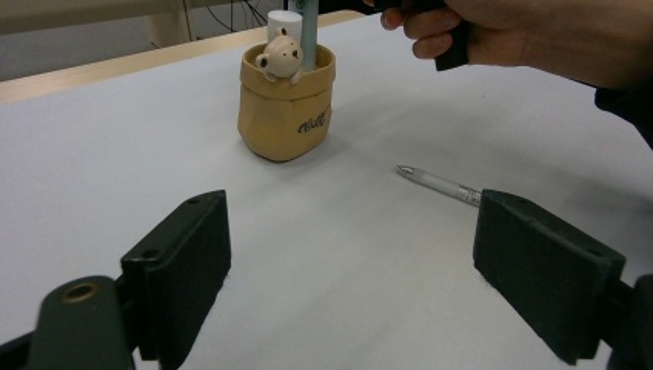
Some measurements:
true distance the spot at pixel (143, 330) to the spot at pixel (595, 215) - 0.339 m
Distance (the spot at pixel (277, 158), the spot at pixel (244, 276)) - 0.109 m
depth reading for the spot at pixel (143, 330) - 0.067 m
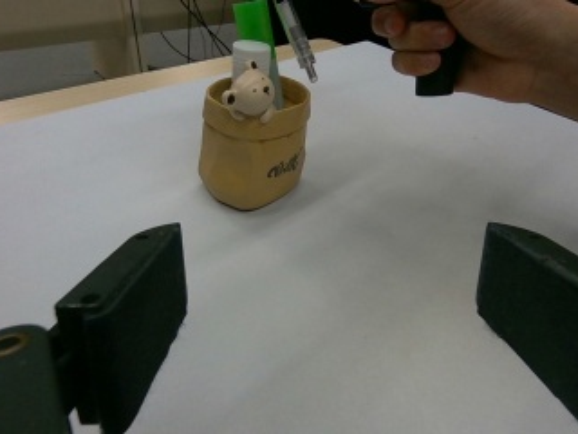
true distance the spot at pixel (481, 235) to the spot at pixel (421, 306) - 0.097 m
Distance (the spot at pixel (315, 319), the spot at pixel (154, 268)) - 0.166 m
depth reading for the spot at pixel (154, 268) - 0.080 m
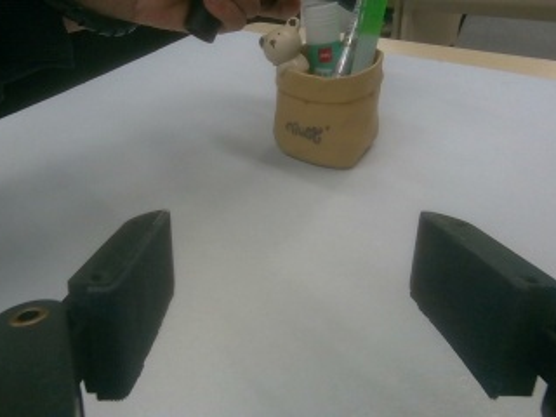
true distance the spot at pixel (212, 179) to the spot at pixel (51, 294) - 0.144 m
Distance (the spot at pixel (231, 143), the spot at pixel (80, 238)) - 0.155 m
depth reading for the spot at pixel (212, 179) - 0.313 m
